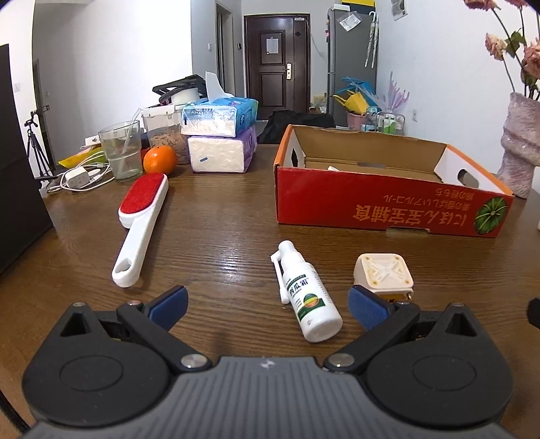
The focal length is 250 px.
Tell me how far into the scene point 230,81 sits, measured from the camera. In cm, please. Approx. 346.8 centimetres.
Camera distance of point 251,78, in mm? Approx. 4105 millimetres.
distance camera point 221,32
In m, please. Approx. 2.974 metres.
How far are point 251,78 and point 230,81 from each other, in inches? Approx. 32.8 inches.
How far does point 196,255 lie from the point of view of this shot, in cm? Approx. 25.2 centimetres.
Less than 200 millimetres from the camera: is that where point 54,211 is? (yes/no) No.
